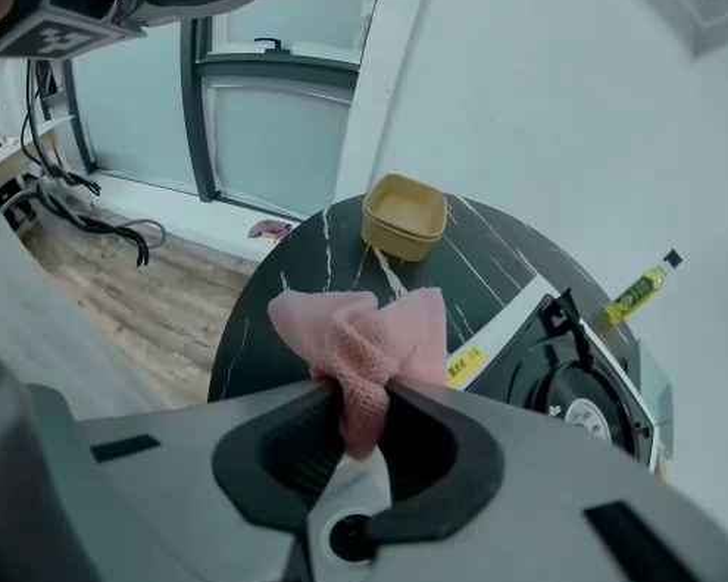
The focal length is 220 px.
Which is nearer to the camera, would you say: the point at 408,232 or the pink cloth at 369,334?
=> The pink cloth at 369,334 is closer to the camera.
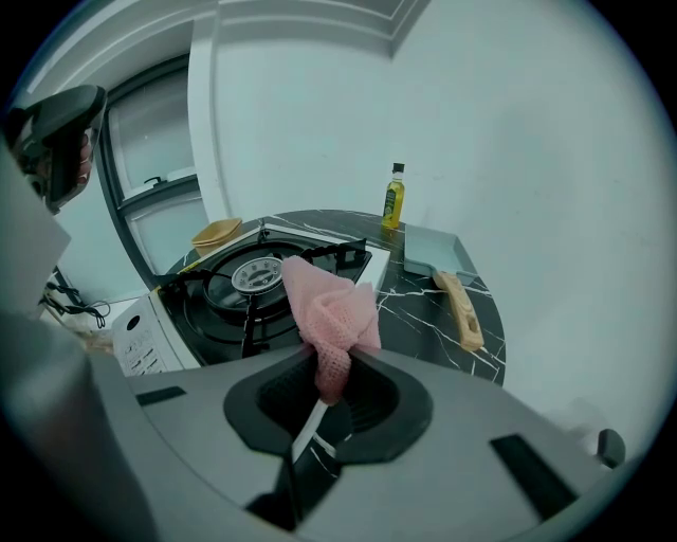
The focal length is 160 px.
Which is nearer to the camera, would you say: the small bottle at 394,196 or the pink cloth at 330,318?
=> The pink cloth is closer to the camera.
